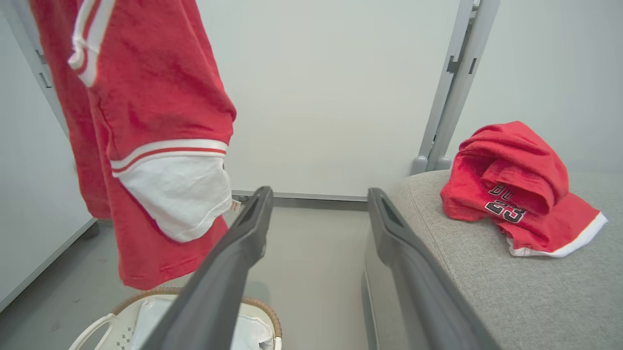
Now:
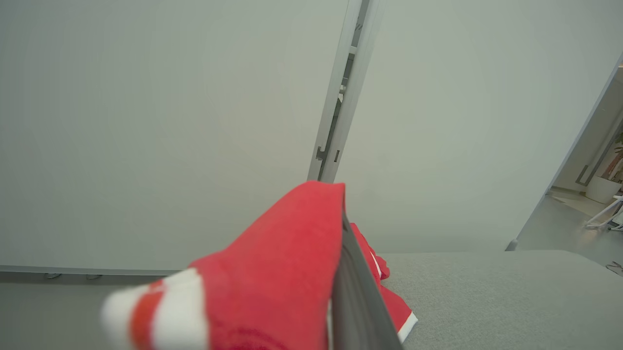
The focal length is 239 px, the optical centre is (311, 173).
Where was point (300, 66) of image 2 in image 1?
out of view
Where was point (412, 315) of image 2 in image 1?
[601, 215]
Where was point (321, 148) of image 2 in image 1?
[454, 58]
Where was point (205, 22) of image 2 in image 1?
out of view
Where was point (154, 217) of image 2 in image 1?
[288, 145]
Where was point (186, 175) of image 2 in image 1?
[313, 103]
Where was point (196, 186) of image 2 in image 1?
[322, 113]
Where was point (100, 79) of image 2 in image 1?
[238, 17]
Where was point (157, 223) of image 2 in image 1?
[291, 151]
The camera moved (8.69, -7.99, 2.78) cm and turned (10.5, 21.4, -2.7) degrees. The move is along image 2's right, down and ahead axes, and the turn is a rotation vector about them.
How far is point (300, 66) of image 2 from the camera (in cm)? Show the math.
Same point in image 1: out of view, so can't triangulate
Estimated depth: about 56.2 cm
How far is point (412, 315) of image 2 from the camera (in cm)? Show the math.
Same point in image 1: (601, 215)
Lens distortion: too large to triangulate
Estimated depth: about 35.2 cm
